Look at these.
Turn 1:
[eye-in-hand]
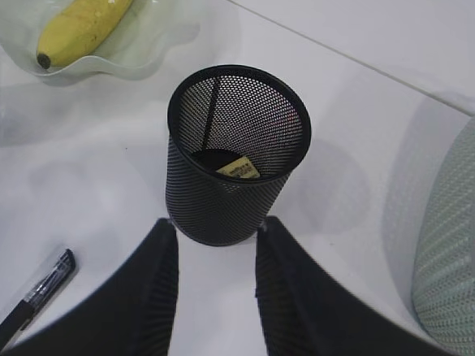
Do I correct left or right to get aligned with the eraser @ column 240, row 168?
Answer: right
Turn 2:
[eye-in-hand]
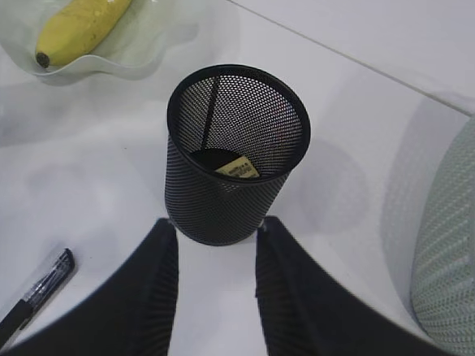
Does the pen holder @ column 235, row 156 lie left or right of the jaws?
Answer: right
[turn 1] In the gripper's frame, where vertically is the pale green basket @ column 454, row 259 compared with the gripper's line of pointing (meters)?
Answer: down: 0.08
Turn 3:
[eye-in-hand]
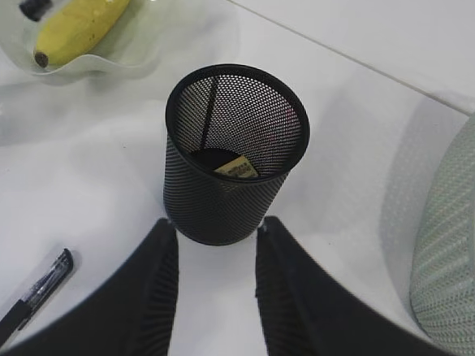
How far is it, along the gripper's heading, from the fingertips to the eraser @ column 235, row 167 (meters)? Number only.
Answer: 0.17
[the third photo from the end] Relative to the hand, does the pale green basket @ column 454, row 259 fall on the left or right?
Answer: right
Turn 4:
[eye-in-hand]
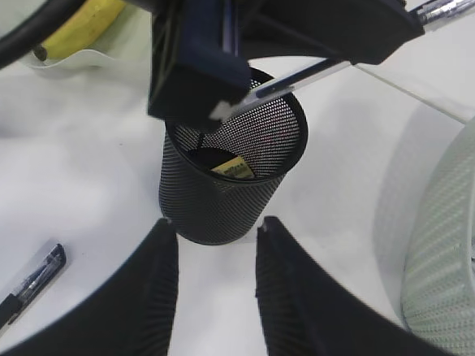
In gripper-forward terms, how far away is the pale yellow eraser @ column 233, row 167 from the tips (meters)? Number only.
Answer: 0.17
